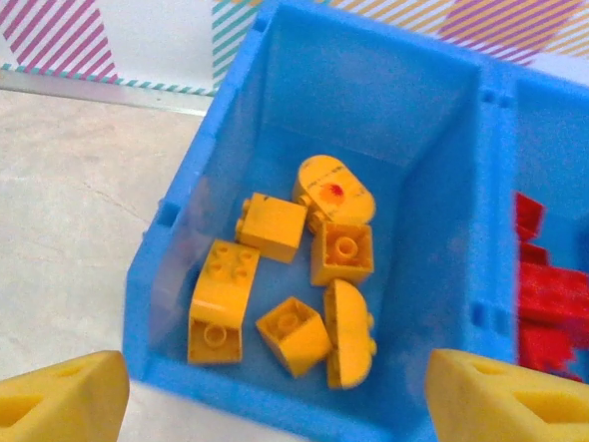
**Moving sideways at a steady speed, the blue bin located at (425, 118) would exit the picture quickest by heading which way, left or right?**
Right.

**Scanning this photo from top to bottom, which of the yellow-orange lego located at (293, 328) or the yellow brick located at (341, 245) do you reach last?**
The yellow-orange lego.

